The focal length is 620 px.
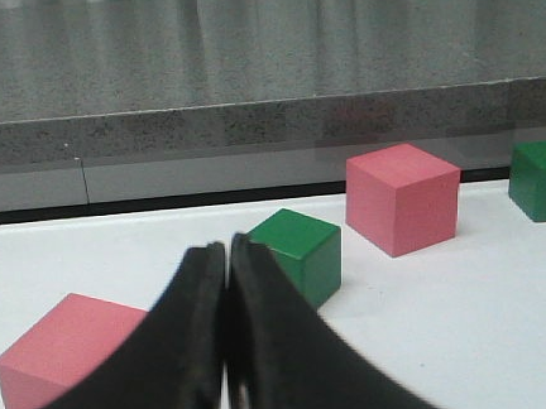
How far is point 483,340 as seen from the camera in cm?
40.0

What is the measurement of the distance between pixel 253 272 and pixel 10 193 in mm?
500

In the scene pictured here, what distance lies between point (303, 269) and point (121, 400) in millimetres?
338

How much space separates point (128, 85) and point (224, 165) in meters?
0.131

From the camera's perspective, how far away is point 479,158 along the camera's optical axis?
57.5cm

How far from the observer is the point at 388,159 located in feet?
1.610

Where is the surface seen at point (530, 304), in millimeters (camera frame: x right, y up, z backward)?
(166, -64, -428)

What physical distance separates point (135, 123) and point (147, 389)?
0.469 m

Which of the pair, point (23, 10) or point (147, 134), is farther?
point (23, 10)

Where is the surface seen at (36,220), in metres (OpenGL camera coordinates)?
(-0.218, -0.015, -0.562)

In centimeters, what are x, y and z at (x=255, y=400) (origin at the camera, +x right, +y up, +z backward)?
(-0.2, -2.3, -7.6)

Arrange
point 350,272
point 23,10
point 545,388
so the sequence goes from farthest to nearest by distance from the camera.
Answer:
point 23,10 > point 350,272 > point 545,388

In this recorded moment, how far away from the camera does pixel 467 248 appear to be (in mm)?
489

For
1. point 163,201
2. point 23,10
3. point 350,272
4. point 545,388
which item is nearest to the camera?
point 545,388

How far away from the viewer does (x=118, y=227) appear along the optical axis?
1.765ft

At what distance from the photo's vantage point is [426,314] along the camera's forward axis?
42.3 cm

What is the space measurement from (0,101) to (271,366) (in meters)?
0.560

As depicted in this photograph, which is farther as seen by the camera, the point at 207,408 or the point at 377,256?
the point at 377,256

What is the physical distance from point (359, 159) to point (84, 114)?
0.765ft

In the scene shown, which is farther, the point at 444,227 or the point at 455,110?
the point at 455,110

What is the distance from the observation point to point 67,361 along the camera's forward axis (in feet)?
0.985

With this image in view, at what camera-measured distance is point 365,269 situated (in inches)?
18.47

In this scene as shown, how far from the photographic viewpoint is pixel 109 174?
54.4cm
